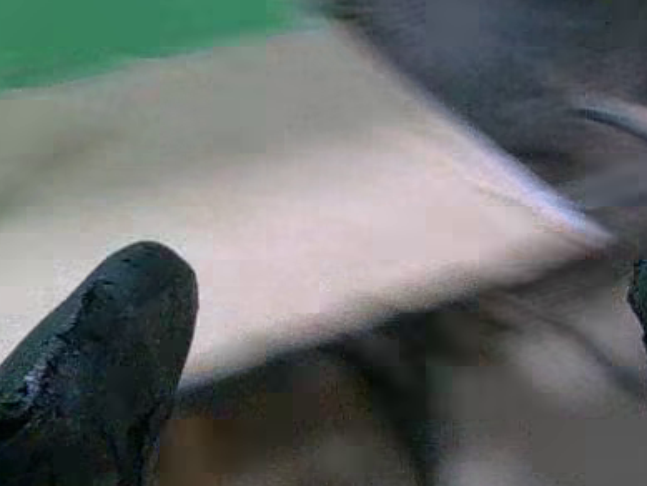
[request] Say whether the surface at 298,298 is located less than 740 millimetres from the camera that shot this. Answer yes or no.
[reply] yes
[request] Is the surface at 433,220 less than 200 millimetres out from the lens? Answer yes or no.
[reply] no
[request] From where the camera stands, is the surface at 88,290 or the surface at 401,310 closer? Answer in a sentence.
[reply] Comparing the surface at 88,290 with the surface at 401,310, the nearer to the camera is the surface at 88,290.
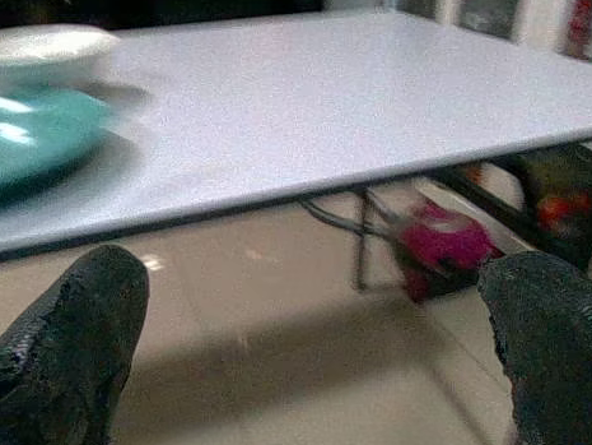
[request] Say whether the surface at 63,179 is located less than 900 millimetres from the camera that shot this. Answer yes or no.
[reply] yes
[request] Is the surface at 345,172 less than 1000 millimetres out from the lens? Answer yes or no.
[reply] yes
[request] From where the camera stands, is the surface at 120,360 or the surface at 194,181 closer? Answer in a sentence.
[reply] Comparing the surface at 120,360 with the surface at 194,181, the nearer to the camera is the surface at 120,360.
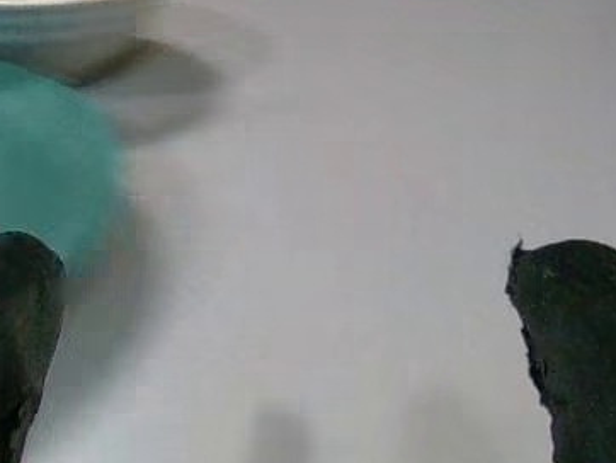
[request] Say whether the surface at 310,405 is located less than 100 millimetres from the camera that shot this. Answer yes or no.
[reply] no
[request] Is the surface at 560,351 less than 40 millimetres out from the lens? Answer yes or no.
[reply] no
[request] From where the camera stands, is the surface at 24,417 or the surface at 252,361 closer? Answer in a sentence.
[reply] Comparing the surface at 24,417 with the surface at 252,361, the nearer to the camera is the surface at 24,417.
